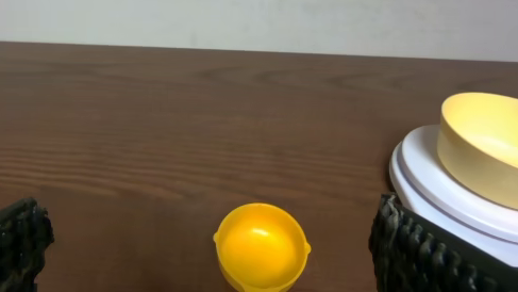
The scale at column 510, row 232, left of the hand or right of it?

Right

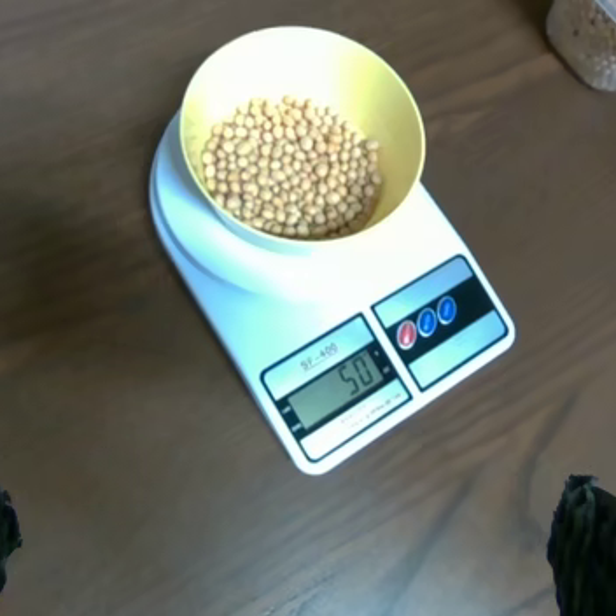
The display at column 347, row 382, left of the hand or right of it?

Right

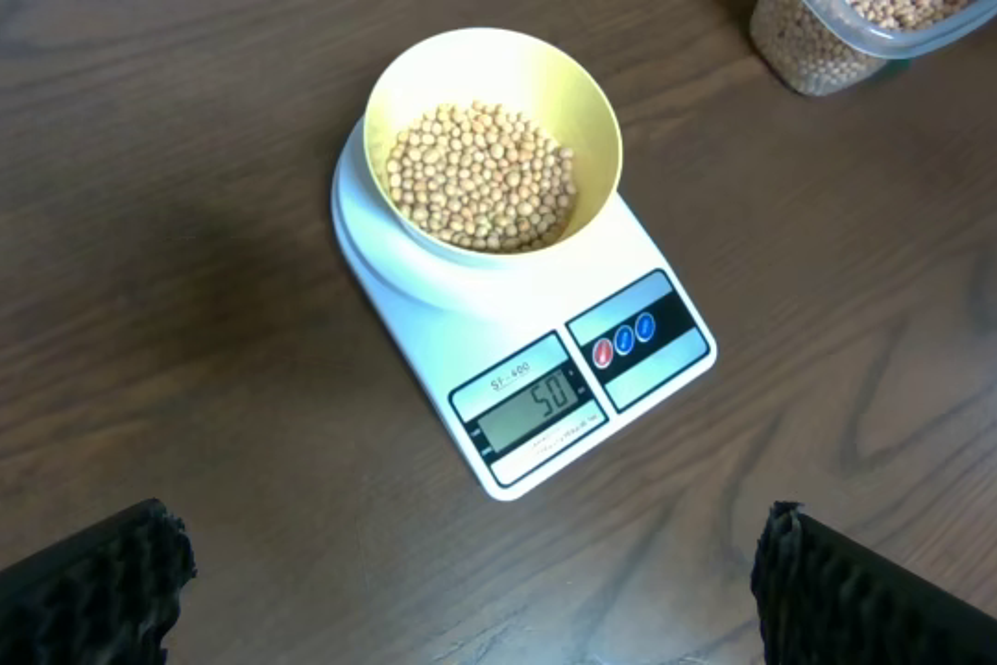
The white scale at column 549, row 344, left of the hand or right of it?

Right

